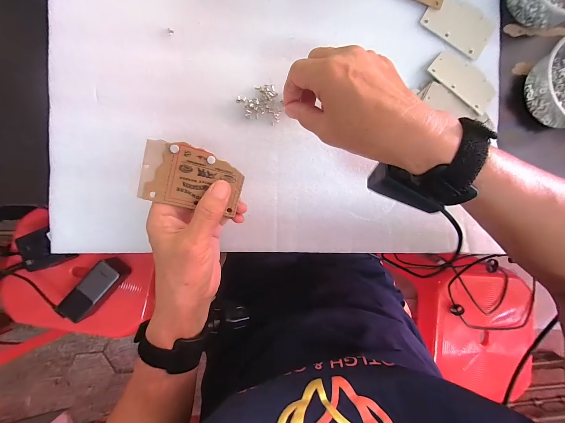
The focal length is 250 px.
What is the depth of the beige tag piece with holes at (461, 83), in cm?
29.8
